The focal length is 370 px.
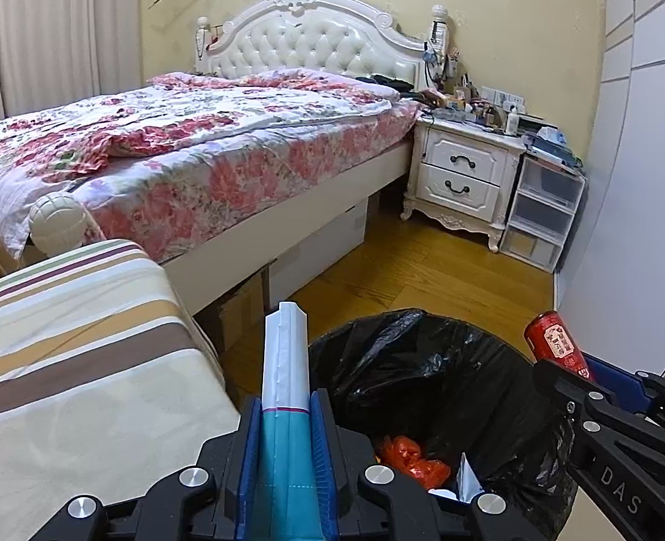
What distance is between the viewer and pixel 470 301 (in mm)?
1339

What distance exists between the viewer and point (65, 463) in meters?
0.13

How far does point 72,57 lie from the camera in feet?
6.20

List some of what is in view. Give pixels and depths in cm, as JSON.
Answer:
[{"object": "bin", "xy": [435, 367], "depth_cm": 34.5}, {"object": "folded teal-and-white paper packet", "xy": [286, 409], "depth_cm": 10.3}, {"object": "striped bed", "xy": [51, 367], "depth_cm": 17.8}]

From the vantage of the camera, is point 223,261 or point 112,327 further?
point 223,261

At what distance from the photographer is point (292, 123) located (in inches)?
37.07

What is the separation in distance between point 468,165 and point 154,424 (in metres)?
1.68

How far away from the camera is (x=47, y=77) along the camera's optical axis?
1.78 meters

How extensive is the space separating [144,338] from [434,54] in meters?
2.02

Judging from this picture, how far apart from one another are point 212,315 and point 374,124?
2.854 ft

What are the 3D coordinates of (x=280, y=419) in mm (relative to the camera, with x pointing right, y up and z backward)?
(-15, -43, -100)

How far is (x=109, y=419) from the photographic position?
15.8cm

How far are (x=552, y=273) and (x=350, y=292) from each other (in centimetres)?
106.6

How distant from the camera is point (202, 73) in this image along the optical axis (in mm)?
2351

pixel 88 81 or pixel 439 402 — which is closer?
pixel 439 402

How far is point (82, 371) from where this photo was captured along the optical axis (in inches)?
7.11

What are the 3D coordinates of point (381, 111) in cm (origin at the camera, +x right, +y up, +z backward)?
(20.0, 61.0, -131.6)

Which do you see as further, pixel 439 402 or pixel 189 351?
pixel 439 402
